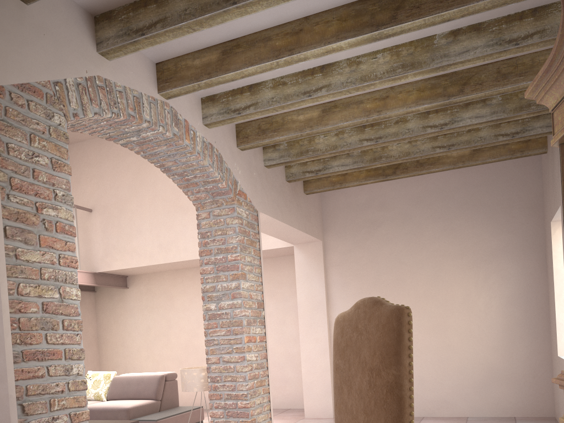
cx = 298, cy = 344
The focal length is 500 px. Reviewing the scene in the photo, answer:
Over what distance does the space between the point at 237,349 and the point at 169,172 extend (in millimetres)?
1509

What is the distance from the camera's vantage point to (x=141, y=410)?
591 cm

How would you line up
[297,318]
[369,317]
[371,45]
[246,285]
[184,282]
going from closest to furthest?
[369,317], [371,45], [246,285], [297,318], [184,282]

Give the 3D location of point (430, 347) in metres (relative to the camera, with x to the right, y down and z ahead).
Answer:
(1.56, 0.03, 5.92)

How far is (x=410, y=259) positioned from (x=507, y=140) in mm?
1771

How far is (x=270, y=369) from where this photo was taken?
7.44 metres

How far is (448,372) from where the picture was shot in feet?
19.2

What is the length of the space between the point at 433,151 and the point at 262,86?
190 cm

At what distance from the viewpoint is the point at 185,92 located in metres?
3.24

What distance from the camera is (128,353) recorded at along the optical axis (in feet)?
27.5

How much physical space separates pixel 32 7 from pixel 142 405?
4.31m

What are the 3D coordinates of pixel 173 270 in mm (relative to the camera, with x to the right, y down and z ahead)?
(-1998, -1194, 7972)

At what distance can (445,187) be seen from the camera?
5784 mm

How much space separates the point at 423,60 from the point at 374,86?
1.13 ft

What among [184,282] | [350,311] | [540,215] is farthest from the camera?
[184,282]

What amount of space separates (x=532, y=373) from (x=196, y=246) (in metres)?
4.62

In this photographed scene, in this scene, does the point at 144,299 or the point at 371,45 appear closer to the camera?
the point at 371,45

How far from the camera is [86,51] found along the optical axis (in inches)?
105

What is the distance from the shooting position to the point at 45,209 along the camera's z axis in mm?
2370

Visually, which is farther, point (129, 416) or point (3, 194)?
point (129, 416)

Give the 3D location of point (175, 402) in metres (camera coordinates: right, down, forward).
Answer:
(-1.62, 0.76, 6.57)

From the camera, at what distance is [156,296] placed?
26.7 ft

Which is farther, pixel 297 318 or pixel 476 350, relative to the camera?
pixel 297 318
